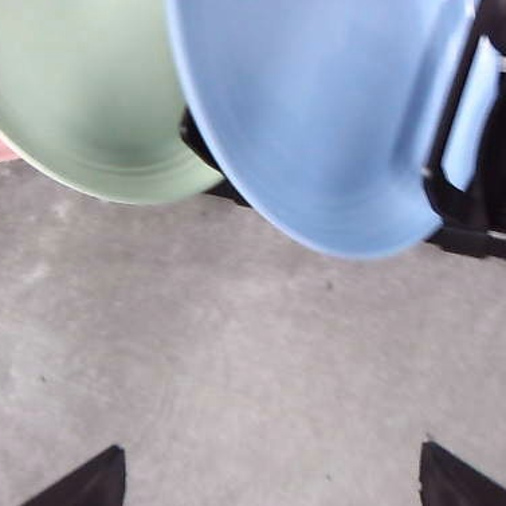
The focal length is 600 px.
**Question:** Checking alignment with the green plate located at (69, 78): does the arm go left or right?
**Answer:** The answer is left.

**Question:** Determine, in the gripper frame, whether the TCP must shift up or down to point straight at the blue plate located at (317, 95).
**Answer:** In the end effector's frame, the vertical direction toward the blue plate located at (317, 95) is up.

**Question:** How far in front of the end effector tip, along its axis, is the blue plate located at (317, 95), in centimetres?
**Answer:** It's 20.3 centimetres.

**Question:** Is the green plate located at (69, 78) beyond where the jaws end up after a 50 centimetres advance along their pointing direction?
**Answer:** No

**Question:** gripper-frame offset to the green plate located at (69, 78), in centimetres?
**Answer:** The fingertips will meet the green plate located at (69, 78) after a gripper-frame move of 11.0 centimetres to the left, 7.4 centimetres up and 25.4 centimetres forward.

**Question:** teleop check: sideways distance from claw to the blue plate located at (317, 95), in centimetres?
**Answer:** Roughly 2.2 centimetres to the right for the blue plate located at (317, 95).

